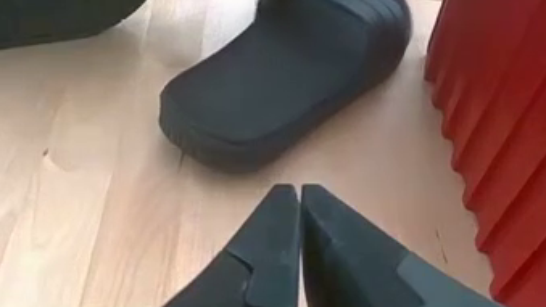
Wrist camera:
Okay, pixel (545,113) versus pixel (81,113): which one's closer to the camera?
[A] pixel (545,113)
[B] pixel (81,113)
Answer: A
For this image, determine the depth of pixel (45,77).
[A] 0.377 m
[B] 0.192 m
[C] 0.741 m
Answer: A
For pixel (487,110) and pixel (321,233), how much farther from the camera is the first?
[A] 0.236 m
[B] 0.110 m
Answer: A
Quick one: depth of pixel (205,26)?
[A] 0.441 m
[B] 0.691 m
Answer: A
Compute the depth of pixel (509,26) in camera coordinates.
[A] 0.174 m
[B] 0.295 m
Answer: B
